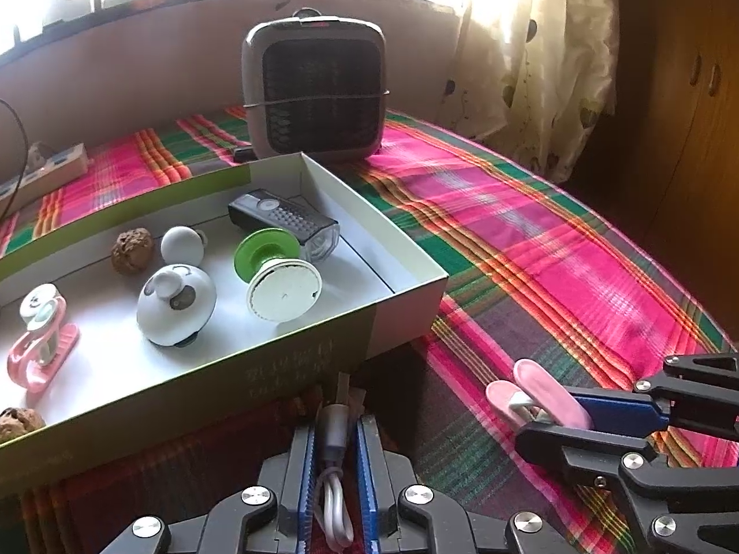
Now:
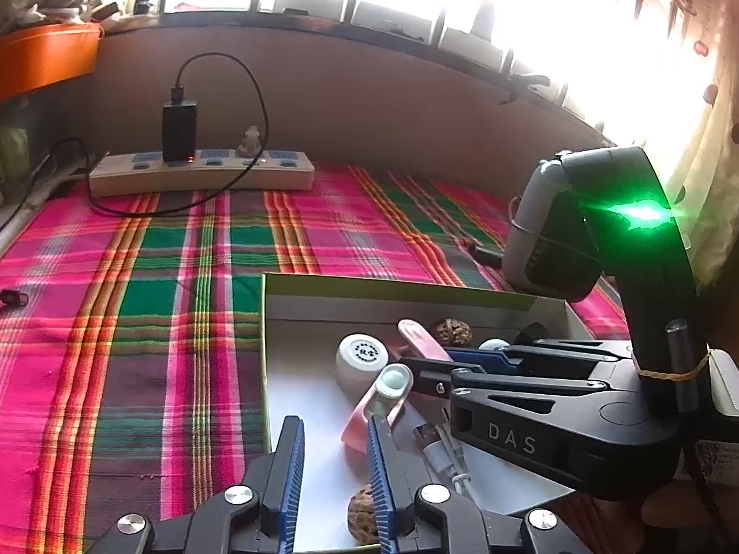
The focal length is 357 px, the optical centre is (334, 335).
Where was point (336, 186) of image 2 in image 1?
[113, 158]
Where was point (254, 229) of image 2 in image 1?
[24, 234]
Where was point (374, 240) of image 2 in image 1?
[122, 190]
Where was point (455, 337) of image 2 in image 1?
[123, 247]
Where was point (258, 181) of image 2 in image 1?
[38, 190]
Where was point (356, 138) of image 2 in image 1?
[140, 104]
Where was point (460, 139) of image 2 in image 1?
hidden
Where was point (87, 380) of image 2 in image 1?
out of view
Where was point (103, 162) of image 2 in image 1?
out of view
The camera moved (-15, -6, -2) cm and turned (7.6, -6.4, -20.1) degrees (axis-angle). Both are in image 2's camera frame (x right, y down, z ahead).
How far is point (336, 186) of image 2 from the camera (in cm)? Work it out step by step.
Match in image 1: (113, 158)
Lens distortion: too large to triangulate
Estimated depth ≈ 40.9 cm
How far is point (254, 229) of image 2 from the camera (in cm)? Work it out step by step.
Match in image 1: (24, 234)
Lens distortion: too large to triangulate
Estimated depth ≈ 29.3 cm
